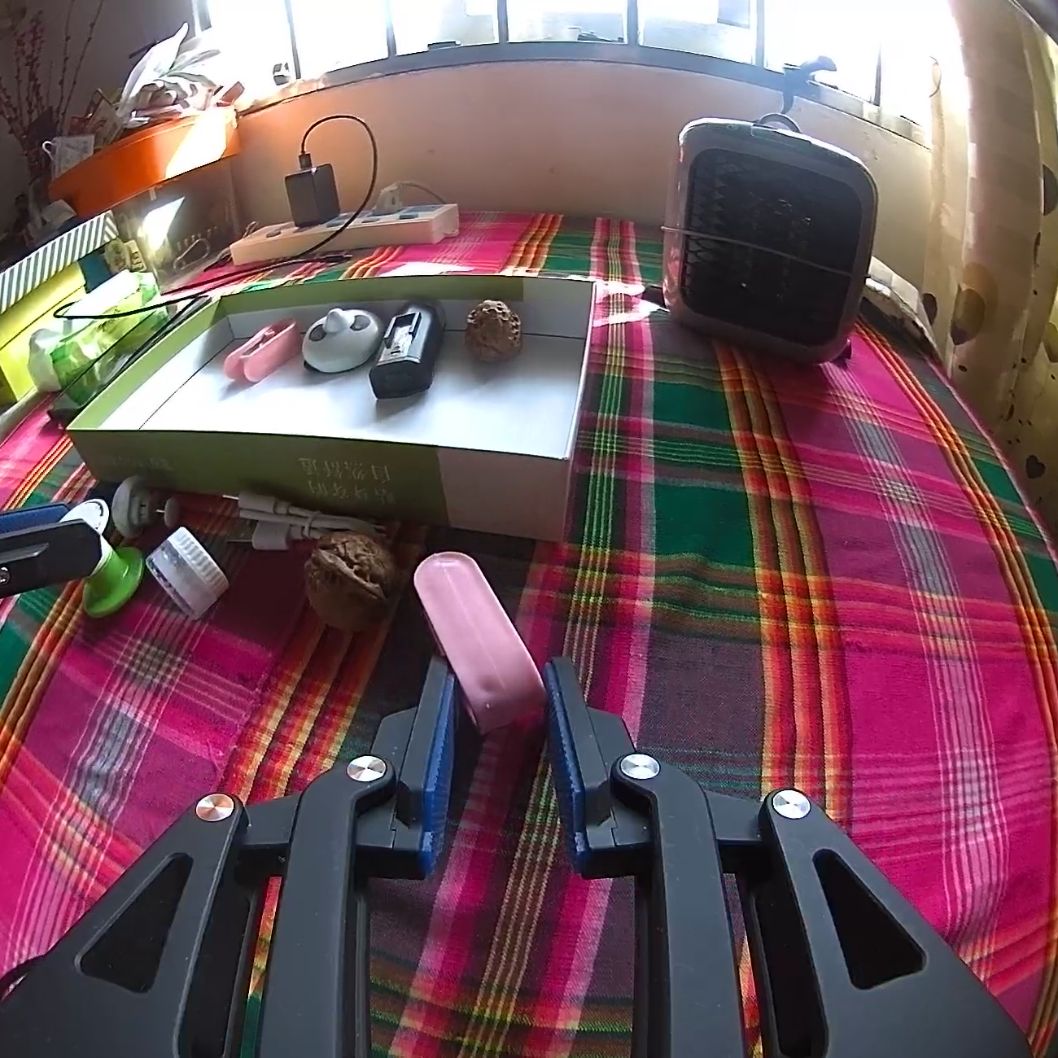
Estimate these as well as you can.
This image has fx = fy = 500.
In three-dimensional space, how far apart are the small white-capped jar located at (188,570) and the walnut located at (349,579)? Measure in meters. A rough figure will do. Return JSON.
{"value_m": 0.06}
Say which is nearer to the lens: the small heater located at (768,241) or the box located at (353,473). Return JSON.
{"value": "box"}
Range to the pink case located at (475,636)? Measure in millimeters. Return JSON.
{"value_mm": 114}
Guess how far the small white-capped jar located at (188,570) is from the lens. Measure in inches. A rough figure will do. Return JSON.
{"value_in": 5}
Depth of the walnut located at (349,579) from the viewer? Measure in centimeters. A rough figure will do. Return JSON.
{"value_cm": 13}
